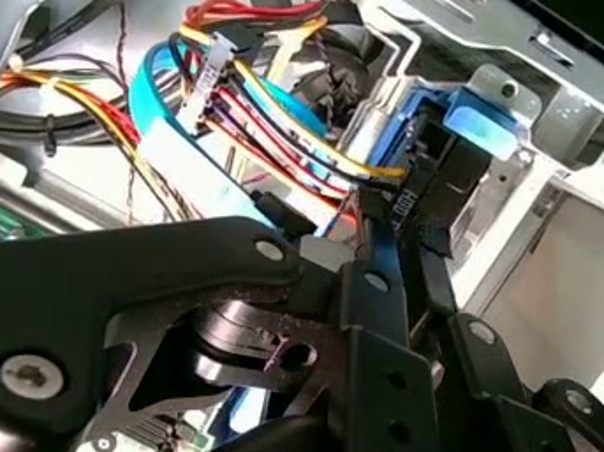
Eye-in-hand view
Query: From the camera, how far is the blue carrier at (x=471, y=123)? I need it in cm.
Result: Around 15.5 cm.
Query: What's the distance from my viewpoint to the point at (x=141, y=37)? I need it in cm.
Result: Its depth is about 30.9 cm.
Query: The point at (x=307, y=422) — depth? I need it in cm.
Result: The depth is 8.7 cm.
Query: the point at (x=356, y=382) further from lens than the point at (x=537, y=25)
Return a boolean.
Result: false
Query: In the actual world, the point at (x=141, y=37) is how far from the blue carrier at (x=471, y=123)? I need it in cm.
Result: It comes to 19.4 cm.
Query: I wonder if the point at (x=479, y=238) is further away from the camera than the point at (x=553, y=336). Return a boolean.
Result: false
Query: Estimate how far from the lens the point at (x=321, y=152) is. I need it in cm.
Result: It's about 15.7 cm away.
